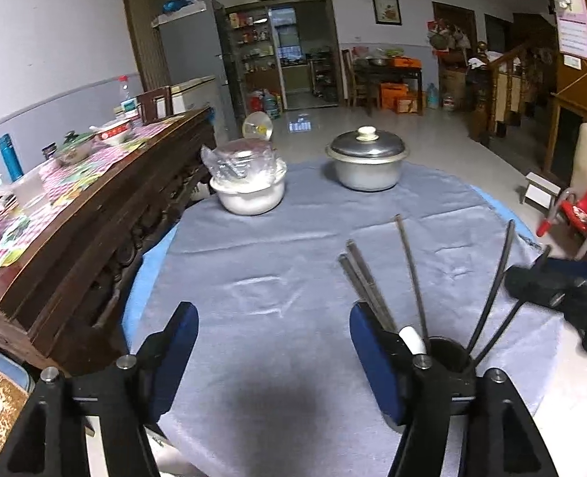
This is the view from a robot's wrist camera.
> I want the one farther from the camera, the white spoon @ (413,339) or pixel (201,275).
A: the white spoon @ (413,339)
B: pixel (201,275)
B
> What's the depth of pixel (111,106) in this frame?
A: 160 cm
B: 297 cm
C: 554 cm
A
> Is the dark cup @ (448,352) located more distant from the camera compared to pixel (101,33)?
A: Yes
B: No
B
> What depth would a depth sensor at the camera report for pixel (338,210)?
A: 62 cm
B: 92 cm
A
> How far back from the lens is pixel (160,86)?
A: 438 cm
B: 230 cm
B
